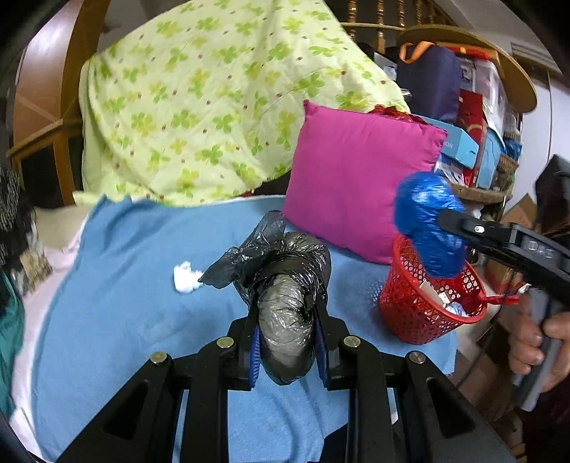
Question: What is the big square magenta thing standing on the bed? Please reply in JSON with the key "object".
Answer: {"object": "pillow"}

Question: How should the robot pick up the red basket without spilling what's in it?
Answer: Keep it upright and lift gently

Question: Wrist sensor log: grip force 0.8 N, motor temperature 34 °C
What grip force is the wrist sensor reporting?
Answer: The reported grip force is 0.8 N.

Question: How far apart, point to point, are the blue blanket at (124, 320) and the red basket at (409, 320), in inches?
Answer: 20.5 inches

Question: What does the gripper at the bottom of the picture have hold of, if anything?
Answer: A crumpled black plastic bag

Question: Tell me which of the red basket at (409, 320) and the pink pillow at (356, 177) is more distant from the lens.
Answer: the pink pillow

